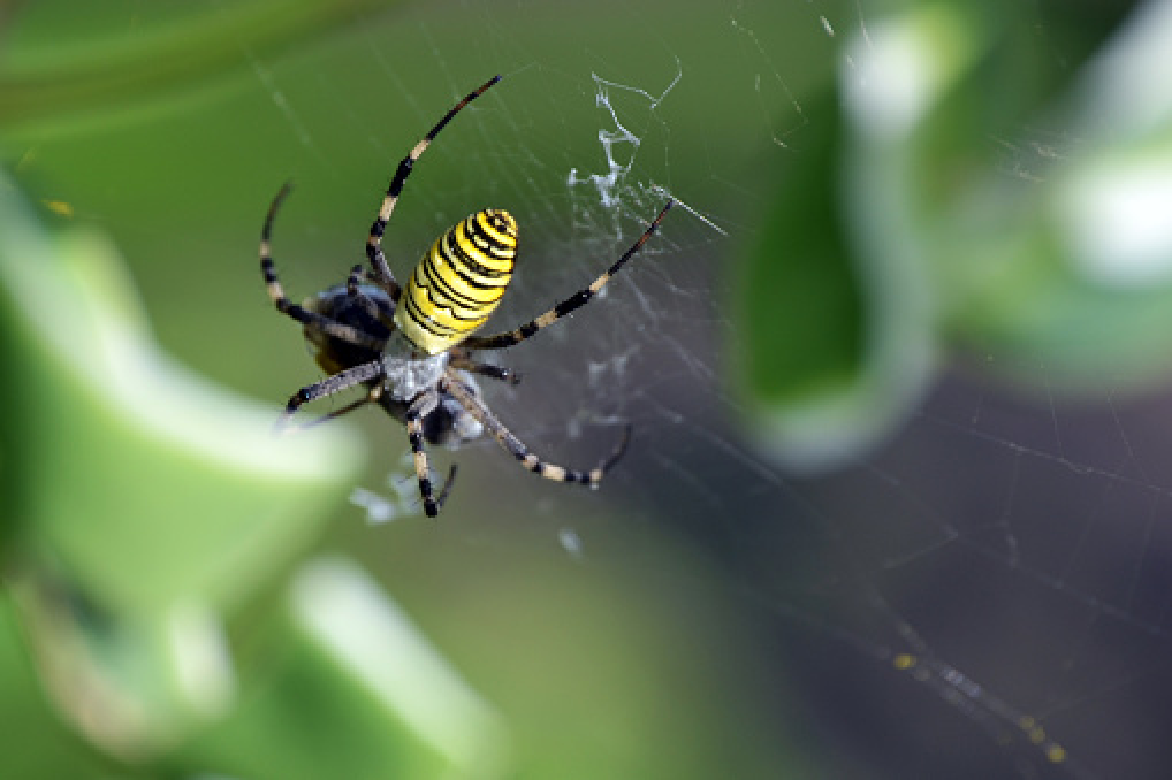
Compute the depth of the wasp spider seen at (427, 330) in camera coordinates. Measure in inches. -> 4.7 inches.
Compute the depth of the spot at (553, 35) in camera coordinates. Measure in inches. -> 4.0 inches.
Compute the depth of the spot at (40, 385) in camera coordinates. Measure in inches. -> 3.1 inches.
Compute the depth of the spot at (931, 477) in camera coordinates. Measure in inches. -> 6.1 inches.
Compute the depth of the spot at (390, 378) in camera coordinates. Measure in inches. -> 5.1 inches.
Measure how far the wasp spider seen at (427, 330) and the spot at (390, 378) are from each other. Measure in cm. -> 1.1 centimetres.
